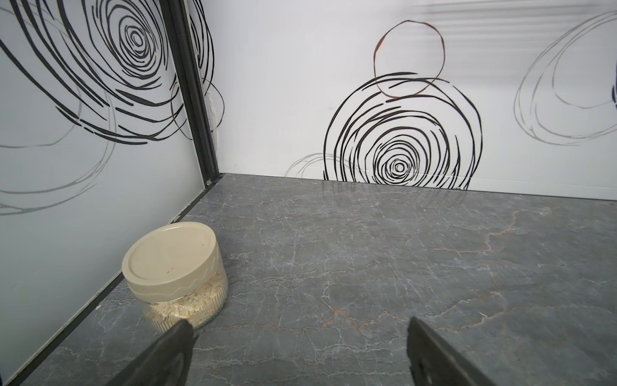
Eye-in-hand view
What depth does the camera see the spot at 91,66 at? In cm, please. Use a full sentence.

From where the picture was taken, the spot at 91,66 is about 29.8 cm away.

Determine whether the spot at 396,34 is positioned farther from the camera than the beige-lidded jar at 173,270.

yep

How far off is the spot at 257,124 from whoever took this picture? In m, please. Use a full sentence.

Seen from the camera, the spot at 257,124 lies at a depth of 0.521 m.

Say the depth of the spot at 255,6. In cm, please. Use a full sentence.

In camera coordinates, the spot at 255,6 has a depth of 43.0 cm.

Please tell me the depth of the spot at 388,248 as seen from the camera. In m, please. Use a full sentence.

In this image, the depth of the spot at 388,248 is roughly 0.324 m.

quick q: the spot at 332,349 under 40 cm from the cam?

yep

